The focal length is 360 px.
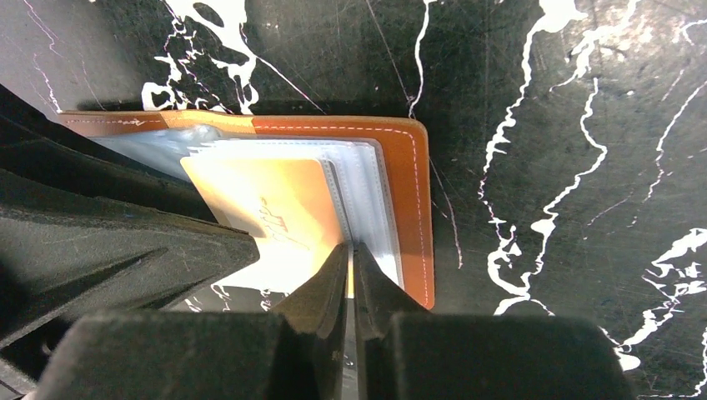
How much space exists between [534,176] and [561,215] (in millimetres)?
19

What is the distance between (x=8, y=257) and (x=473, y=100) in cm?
13.7

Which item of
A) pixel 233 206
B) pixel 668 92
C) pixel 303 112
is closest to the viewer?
pixel 668 92

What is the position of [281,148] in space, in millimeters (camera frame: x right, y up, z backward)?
(-24, 18, -118)

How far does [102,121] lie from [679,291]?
0.740ft

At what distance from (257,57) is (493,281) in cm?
12.3

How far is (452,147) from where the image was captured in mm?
113

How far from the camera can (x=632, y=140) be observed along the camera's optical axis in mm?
94

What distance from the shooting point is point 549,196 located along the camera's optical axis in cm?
11.4

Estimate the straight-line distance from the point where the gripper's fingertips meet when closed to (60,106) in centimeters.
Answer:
14.2

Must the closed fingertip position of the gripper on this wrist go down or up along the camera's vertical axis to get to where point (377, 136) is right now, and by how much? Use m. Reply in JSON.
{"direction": "up", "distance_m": 0.040}

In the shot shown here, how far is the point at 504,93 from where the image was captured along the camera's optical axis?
0.317ft

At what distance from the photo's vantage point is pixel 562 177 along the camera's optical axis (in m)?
0.108

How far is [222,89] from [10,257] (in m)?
0.078

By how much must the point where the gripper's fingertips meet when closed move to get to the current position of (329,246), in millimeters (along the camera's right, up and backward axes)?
(-8, 2, 0)

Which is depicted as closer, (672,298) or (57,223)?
(57,223)

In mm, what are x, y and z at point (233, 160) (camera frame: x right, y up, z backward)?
(-42, 15, -126)

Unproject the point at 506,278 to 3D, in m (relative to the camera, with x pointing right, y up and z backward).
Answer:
(0.062, -0.030, -0.146)

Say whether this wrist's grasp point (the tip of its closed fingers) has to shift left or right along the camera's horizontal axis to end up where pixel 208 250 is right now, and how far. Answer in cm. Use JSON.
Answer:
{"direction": "left", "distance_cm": 5.1}

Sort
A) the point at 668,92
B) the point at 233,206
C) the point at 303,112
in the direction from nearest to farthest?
the point at 668,92
the point at 303,112
the point at 233,206

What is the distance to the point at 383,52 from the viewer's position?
0.099m

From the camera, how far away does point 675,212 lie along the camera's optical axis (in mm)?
105

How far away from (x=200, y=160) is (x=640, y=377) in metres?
0.212

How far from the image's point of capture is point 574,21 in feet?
0.266

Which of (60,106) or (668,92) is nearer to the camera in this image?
(668,92)

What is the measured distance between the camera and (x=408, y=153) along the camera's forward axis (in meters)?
0.113

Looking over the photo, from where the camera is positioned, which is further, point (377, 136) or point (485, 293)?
point (485, 293)
